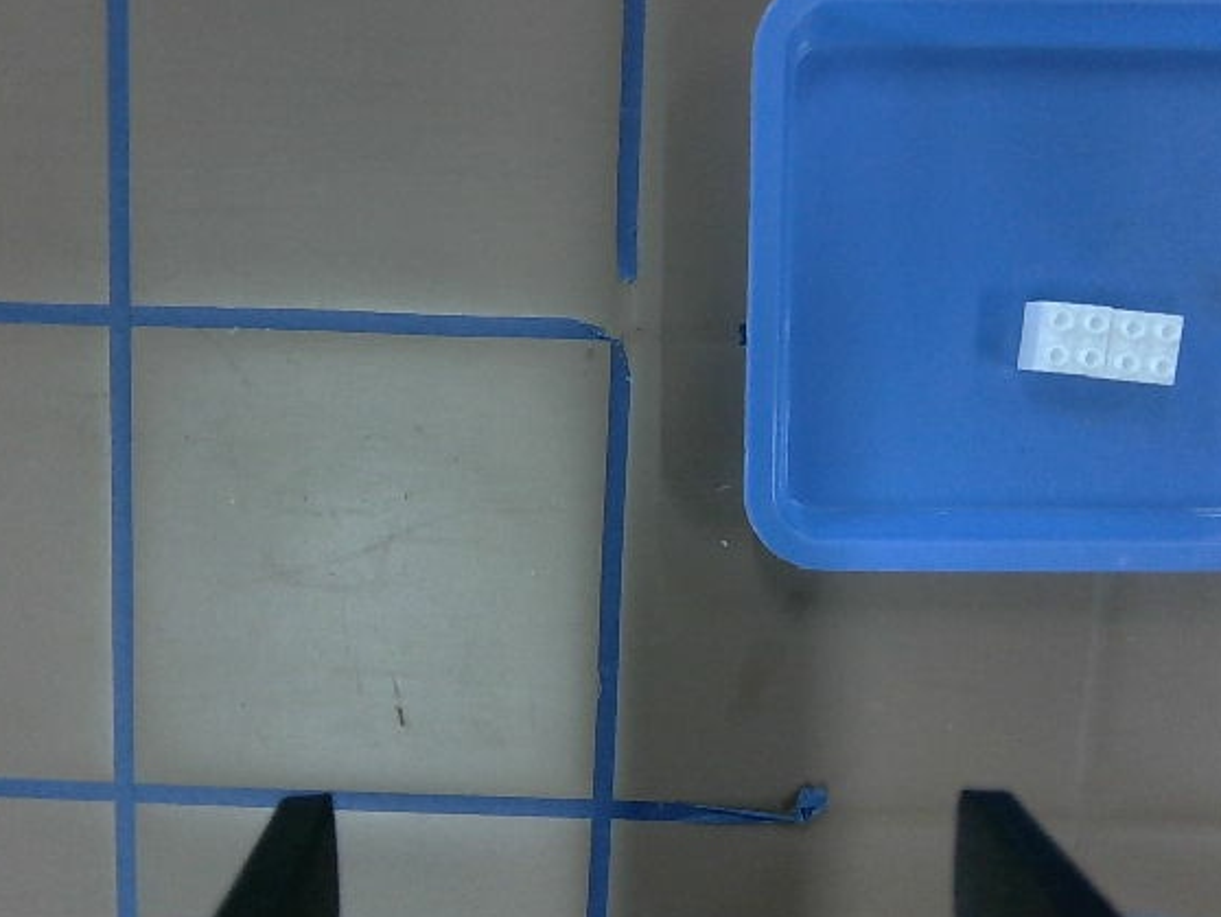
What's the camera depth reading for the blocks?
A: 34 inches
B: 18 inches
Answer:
B: 18 inches
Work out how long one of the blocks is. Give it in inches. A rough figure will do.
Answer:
3 inches
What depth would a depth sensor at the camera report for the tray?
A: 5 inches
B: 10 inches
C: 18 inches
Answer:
C: 18 inches
